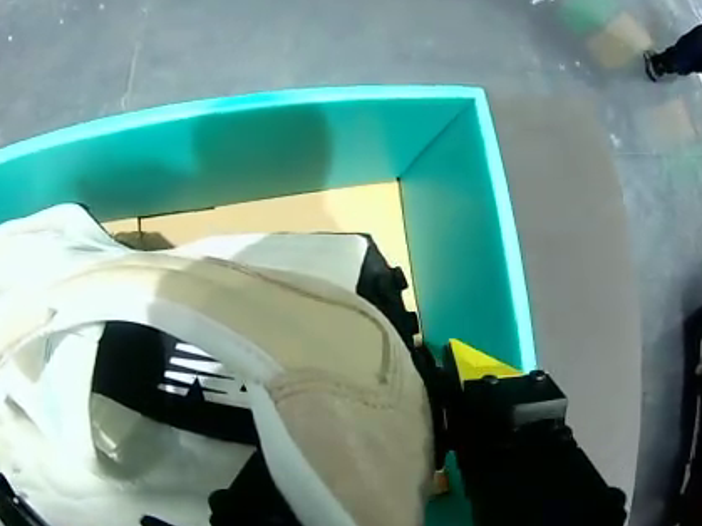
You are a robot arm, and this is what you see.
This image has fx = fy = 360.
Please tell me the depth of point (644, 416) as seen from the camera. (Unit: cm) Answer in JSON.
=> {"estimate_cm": 122.5}
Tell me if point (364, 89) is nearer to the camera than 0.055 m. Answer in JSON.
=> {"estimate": false}
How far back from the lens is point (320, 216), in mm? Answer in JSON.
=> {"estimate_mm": 264}
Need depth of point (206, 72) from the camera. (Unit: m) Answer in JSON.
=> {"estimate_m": 1.008}
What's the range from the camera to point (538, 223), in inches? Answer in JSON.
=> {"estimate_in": 11.9}
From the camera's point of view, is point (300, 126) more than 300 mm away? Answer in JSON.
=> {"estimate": false}
